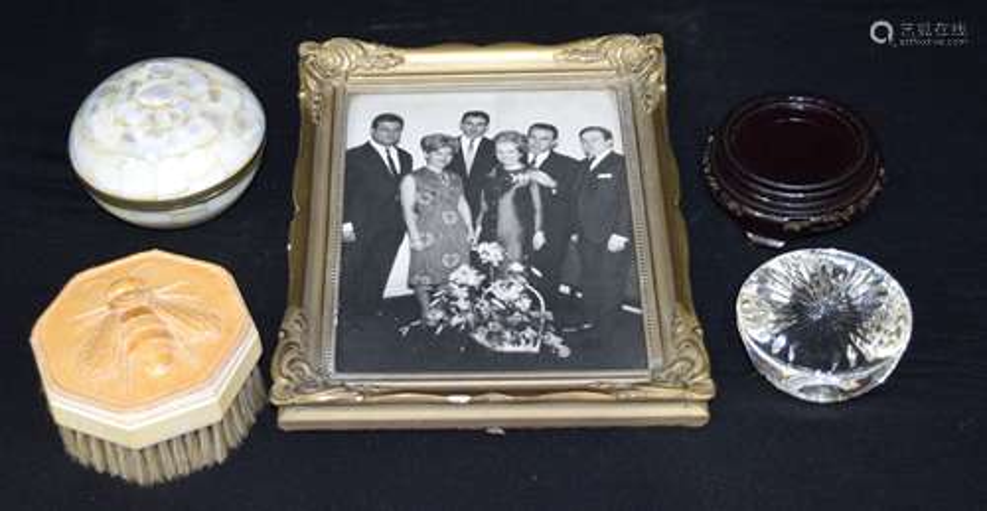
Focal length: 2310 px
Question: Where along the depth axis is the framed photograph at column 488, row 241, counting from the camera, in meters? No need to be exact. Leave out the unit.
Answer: 1.32

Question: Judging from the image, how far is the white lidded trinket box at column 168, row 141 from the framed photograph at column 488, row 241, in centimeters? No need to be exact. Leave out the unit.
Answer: 19

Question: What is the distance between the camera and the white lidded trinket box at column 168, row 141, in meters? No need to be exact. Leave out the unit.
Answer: 1.29

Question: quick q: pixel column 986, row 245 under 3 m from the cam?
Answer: yep

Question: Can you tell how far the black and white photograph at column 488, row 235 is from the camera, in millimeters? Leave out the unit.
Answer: 1324

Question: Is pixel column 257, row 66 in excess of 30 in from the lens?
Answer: yep

